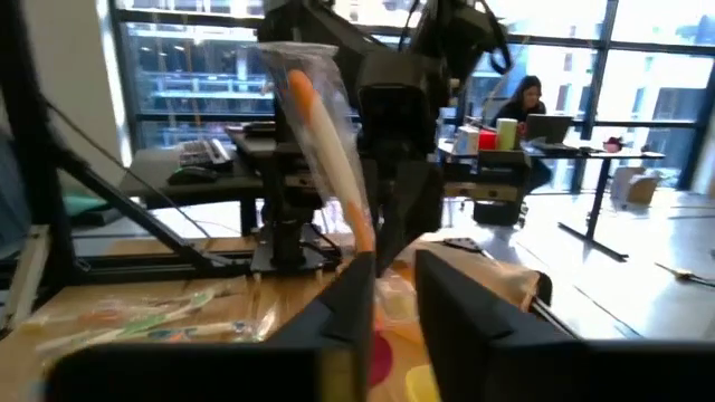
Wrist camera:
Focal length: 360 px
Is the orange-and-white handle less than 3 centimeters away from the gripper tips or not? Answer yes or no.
No
